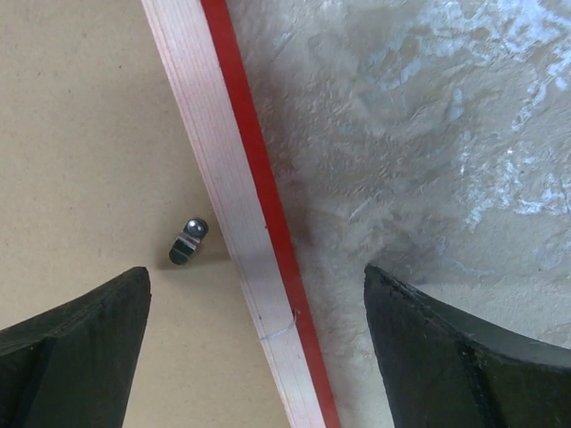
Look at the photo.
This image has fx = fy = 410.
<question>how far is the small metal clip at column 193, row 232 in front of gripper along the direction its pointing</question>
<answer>0.018 m</answer>
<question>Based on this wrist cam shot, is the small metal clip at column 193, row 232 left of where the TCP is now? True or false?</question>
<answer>true</answer>
